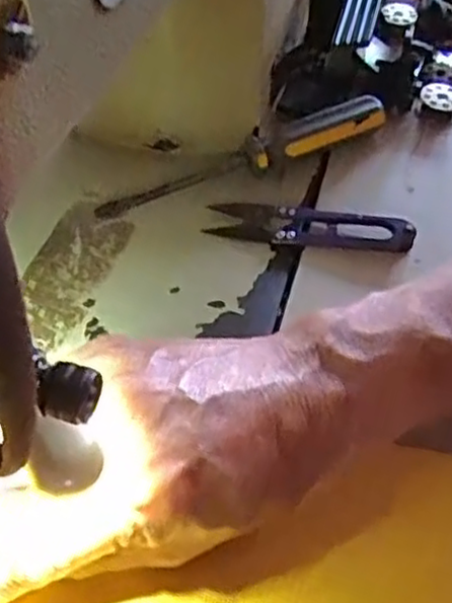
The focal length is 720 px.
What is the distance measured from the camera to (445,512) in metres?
0.281

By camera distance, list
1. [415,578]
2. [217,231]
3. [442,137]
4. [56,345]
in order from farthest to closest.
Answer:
[442,137]
[217,231]
[56,345]
[415,578]

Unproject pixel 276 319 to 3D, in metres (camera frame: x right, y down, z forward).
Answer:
(0.023, 0.008, 0.331)

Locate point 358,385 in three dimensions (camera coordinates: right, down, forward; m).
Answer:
(0.045, 0.028, 0.250)

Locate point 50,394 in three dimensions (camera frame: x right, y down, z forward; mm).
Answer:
(-38, 20, 156)

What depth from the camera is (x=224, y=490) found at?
0.721 ft

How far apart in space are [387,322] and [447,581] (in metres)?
0.094

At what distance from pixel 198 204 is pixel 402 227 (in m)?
0.104

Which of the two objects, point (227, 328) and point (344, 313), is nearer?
point (344, 313)

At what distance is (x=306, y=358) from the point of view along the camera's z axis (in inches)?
10.08

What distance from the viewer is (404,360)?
0.828 ft

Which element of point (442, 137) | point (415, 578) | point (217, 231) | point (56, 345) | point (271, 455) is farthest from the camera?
point (442, 137)

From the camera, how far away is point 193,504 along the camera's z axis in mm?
213

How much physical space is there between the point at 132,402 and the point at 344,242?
0.584ft

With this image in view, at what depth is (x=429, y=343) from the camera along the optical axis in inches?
10.05

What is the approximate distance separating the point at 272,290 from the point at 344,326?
8.0 cm

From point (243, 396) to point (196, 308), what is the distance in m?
0.105

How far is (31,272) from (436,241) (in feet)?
0.644

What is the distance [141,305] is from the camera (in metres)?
0.332

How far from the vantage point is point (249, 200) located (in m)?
0.376

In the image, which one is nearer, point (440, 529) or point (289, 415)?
point (289, 415)

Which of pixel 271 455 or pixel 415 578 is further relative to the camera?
pixel 415 578

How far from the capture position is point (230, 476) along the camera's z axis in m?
0.221
